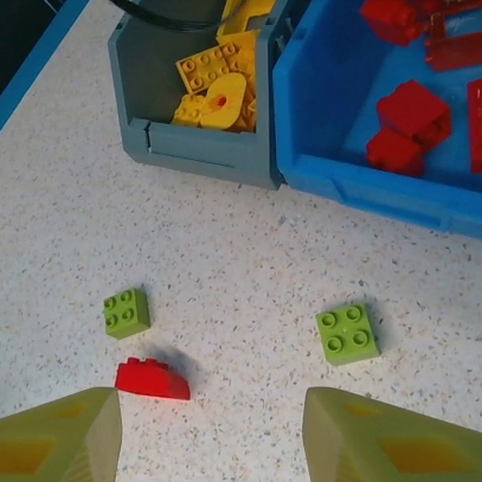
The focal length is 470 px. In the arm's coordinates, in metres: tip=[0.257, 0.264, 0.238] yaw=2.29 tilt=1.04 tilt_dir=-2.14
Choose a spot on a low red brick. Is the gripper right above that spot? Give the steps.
Low red brick: at (152, 379)
Going straight down, the gripper lands at: (379, 465)
Gap right in the picture ~ -0.139 m
Gap up in the picture ~ 0.058 m
Picture right, in the arm's axes = (cos(yaw), sin(yaw)) = (cos(2.29), sin(2.29)) = (-0.659, 0.752)
Picture up, in the arm's axes = (-sin(yaw), cos(yaw)) = (-0.752, -0.659)
Move = gap right * picture right + gap up * picture up = -0.139 * (-0.659, 0.752) + 0.058 * (-0.752, -0.659) = (0.048, -0.143) m
Target = tip + move = (0.257, 0.264) + (0.048, -0.143) = (0.305, 0.121) m
Length of the move = sqrt(0.048**2 + (-0.143)**2) = 0.151 m
Lined up (within 0.02 m)? 0.151 >= 0.02, so no
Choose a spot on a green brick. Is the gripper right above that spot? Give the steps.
Green brick: at (128, 313)
Going straight down, the gripper lands at: (379, 465)
Gap right in the picture ~ -0.171 m
Gap up in the picture ~ 0.116 m
Picture right, in the arm's axes = (cos(yaw), sin(yaw)) = (cos(2.29), sin(2.29)) = (-0.659, 0.752)
Picture up, in the arm's axes = (-sin(yaw), cos(yaw)) = (-0.752, -0.659)
Move = gap right * picture right + gap up * picture up = -0.171 * (-0.659, 0.752) + 0.116 * (-0.752, -0.659) = (0.025, -0.205) m
Target = tip + move = (0.257, 0.264) + (0.025, -0.205) = (0.282, 0.059) m
Length of the move = sqrt(0.025**2 + (-0.205)**2) = 0.207 m
Lined up (within 0.02 m)? 0.207 >= 0.02, so no
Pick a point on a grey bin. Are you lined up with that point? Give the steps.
Grey bin: at (192, 150)
Going straight down, the gripper lands at: (379, 465)
Gap right in the picture ~ -0.095 m
Gap up in the picture ~ 0.229 m
Picture right, in the arm's axes = (cos(yaw), sin(yaw)) = (cos(2.29), sin(2.29)) = (-0.659, 0.752)
Picture up, in the arm's axes = (-sin(yaw), cos(yaw)) = (-0.752, -0.659)
Move = gap right * picture right + gap up * picture up = -0.095 * (-0.659, 0.752) + 0.229 * (-0.752, -0.659) = (-0.110, -0.222) m
Target = tip + move = (0.257, 0.264) + (-0.110, -0.222) = (0.147, 0.042) m
Length of the move = sqrt((-0.110)**2 + (-0.222)**2) = 0.248 m
Lined up (within 0.02 m)? 0.248 >= 0.02, so no
